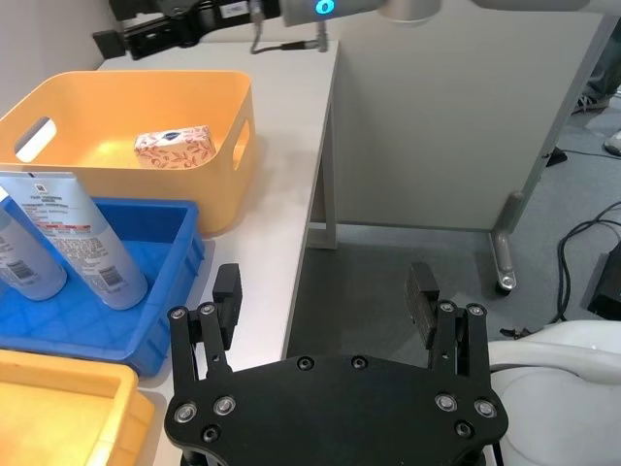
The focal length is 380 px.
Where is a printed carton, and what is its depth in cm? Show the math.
Pixel: (174, 145)
Endpoints: (137, 155), (213, 144)
Span in the image = √((213 - 137)² + (155 - 144)²) = 77 px
Real span ≈ 8.8 cm
Distance from the camera = focal length × real span / span in the image = 380 × 8.8 / 77 = 43.4 cm
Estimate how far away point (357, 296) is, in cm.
118.9
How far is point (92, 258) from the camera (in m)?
0.345
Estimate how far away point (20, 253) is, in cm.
37.6
